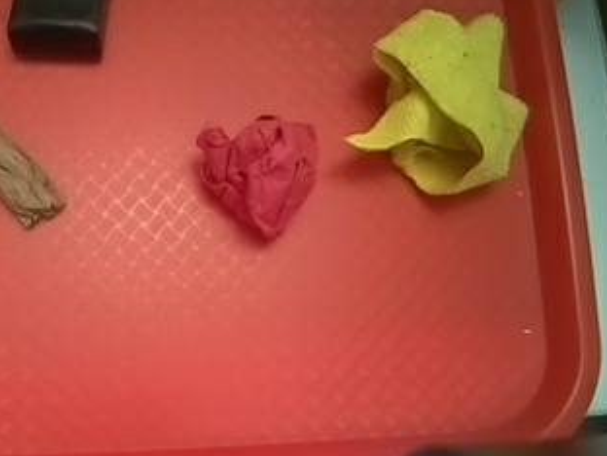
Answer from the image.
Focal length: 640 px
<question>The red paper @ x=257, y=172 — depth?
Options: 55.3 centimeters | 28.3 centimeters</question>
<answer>28.3 centimeters</answer>
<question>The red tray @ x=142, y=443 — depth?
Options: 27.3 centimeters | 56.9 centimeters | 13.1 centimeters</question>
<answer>27.3 centimeters</answer>
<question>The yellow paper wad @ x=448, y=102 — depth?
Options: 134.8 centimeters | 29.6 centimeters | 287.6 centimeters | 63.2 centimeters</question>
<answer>29.6 centimeters</answer>
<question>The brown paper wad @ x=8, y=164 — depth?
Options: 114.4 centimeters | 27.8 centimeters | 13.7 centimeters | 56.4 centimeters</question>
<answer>27.8 centimeters</answer>
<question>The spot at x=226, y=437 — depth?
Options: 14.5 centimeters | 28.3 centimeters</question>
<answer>28.3 centimeters</answer>
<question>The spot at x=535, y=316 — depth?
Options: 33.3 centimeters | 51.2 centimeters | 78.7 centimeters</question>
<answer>33.3 centimeters</answer>
